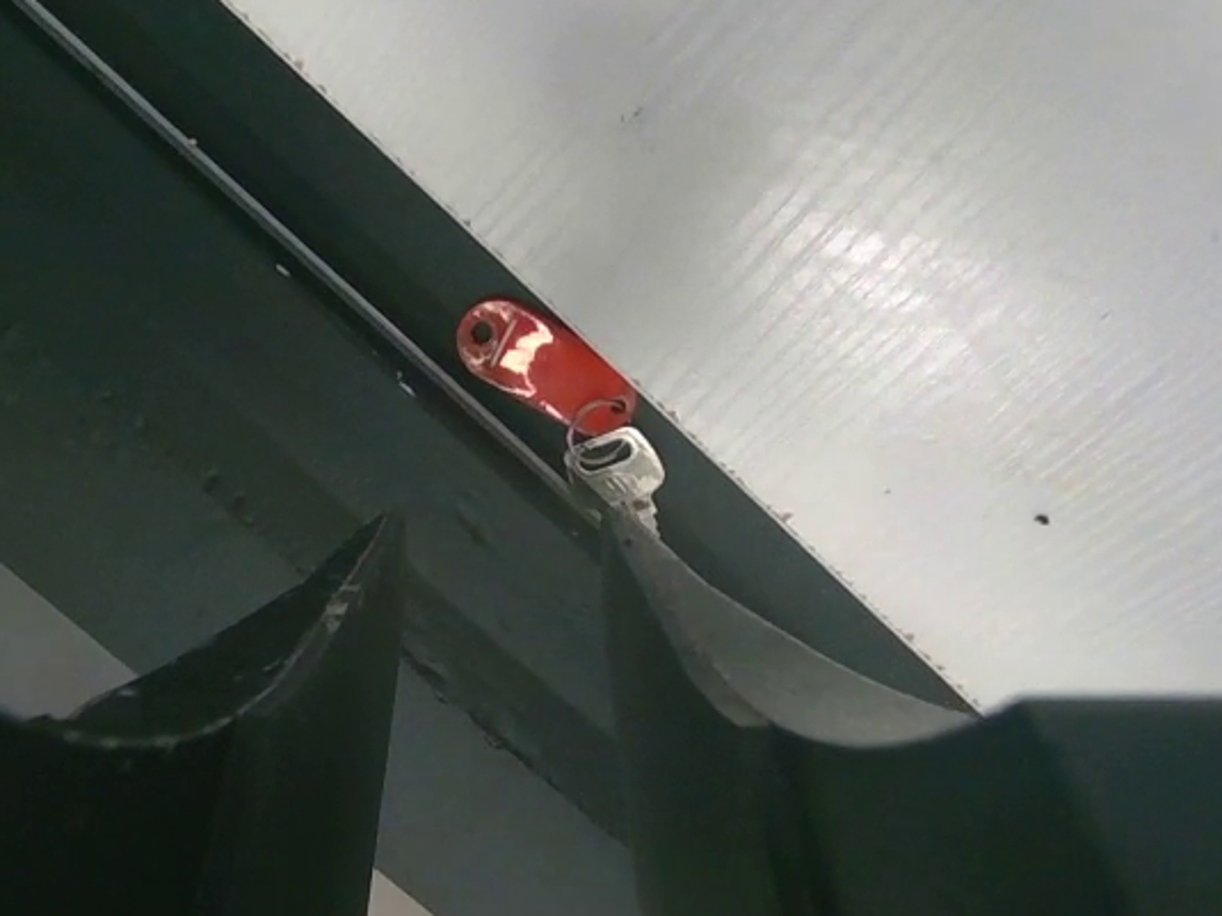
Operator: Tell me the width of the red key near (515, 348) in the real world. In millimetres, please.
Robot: 19 mm.
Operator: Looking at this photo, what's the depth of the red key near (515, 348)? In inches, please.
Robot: 8.1 in.
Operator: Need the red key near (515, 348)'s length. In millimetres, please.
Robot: 45 mm.
